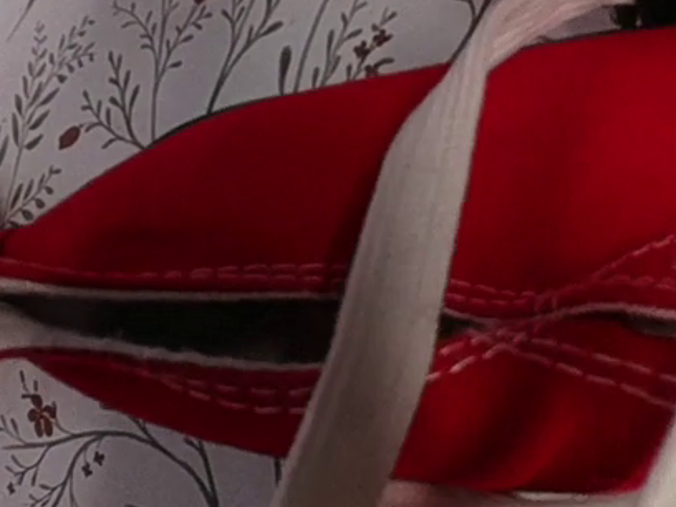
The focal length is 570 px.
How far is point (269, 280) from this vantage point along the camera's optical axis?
79 mm

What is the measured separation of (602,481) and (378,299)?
0.040m

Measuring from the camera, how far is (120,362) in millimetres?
88

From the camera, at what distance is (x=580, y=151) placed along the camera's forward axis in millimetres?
74

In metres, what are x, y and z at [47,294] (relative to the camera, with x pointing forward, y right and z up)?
(0.088, -0.049, -0.008)

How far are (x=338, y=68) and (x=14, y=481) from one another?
157mm

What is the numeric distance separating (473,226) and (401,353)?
0.020 meters

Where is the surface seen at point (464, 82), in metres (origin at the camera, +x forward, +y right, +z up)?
(0.075, 0.018, 0.024)

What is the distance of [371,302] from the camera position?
0.232ft

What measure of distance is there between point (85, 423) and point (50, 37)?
4.91 inches

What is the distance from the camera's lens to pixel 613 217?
7.3 centimetres

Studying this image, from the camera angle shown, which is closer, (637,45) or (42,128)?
(637,45)

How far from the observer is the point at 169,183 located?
0.086m

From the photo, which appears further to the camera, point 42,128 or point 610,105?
point 42,128

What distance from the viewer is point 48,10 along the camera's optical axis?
16.8cm

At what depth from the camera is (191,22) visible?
0.472 ft

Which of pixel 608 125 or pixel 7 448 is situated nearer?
pixel 608 125

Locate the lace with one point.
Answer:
(380,285)
